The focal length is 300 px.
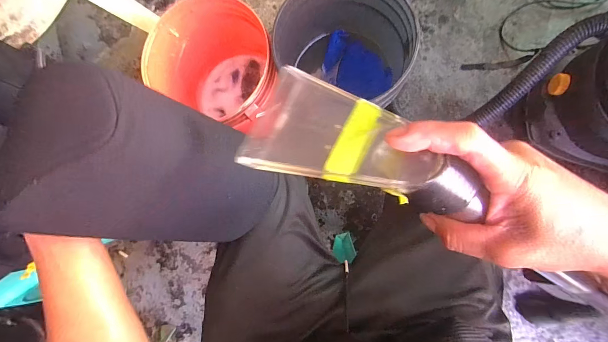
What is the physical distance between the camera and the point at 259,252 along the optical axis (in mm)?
421

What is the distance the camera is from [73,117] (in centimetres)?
20.8

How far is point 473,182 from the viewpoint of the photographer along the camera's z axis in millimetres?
195

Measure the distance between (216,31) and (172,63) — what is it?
5.61 inches

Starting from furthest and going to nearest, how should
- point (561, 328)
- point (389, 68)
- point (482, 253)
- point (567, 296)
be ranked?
1. point (561, 328)
2. point (389, 68)
3. point (567, 296)
4. point (482, 253)

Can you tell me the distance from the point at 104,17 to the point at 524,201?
4.704 feet

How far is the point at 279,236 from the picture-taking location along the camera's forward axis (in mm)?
433

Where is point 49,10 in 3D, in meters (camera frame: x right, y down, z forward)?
(-0.593, -0.374, 0.696)

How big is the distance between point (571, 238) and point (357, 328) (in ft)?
0.92

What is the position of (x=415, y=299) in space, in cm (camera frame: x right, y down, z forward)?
(15.3, 17.6, 40.9)

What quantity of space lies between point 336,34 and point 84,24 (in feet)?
3.30

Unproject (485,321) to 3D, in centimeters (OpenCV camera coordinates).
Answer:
(24.6, 20.4, 40.7)

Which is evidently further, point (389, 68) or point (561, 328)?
point (561, 328)

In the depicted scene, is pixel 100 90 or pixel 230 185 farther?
pixel 230 185

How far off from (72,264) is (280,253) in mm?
238

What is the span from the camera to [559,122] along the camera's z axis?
835 mm

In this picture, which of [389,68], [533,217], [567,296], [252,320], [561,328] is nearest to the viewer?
[533,217]

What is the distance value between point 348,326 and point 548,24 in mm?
1128

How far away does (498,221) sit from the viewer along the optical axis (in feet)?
0.66

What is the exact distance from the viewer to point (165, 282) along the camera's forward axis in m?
1.03

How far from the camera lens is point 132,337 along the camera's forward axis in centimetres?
32.6

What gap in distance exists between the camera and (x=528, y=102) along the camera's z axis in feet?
2.93

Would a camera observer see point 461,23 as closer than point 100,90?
No
